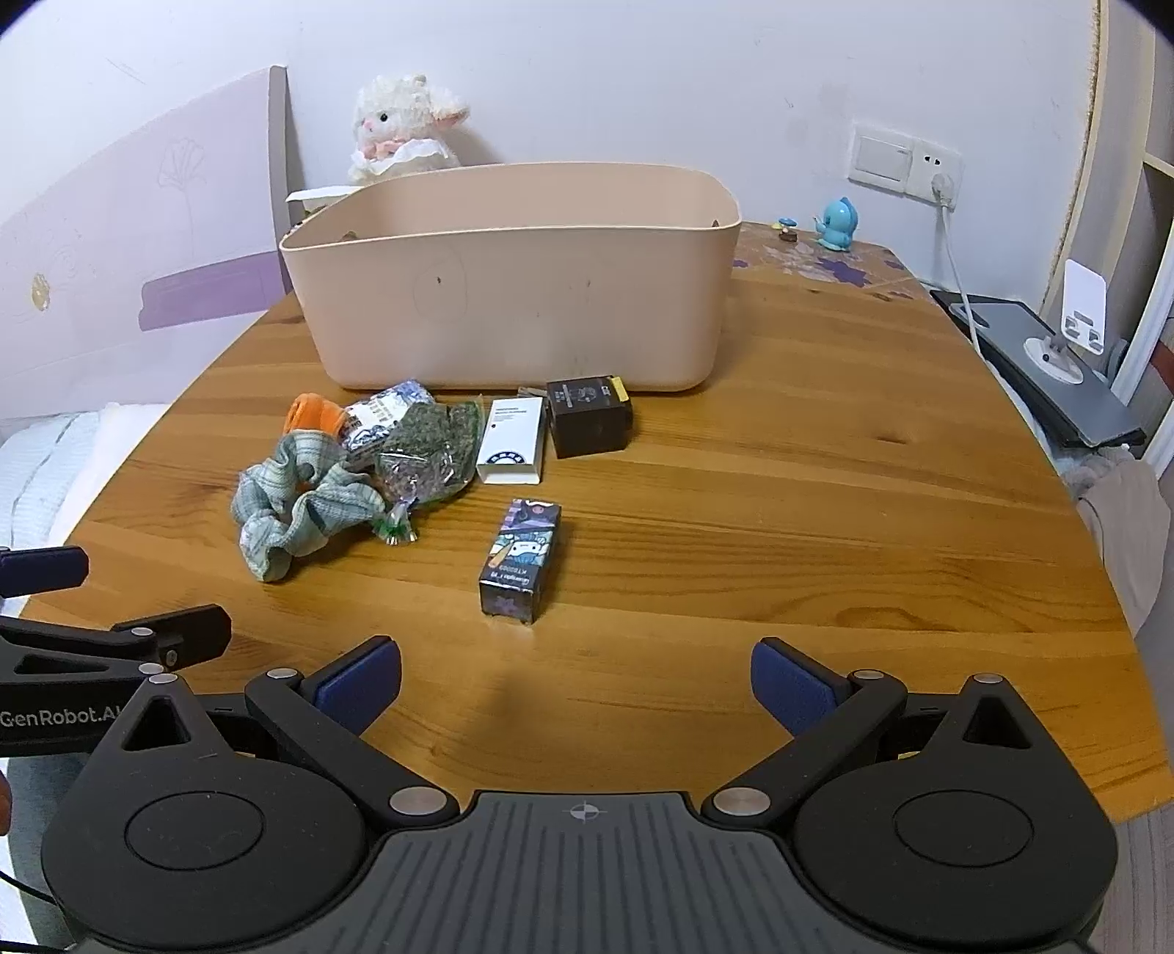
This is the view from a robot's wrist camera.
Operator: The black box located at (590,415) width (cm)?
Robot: Around 4.7 centimeters across.
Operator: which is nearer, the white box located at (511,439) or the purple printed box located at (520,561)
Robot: It looks like the purple printed box is nearer.
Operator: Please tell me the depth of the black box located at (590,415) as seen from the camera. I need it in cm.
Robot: Close to 29.4 centimeters.
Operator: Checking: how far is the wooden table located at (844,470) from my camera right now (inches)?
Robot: Approximately 12.0 inches.
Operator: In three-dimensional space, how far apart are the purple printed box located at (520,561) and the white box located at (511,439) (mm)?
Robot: roughly 93 millimeters
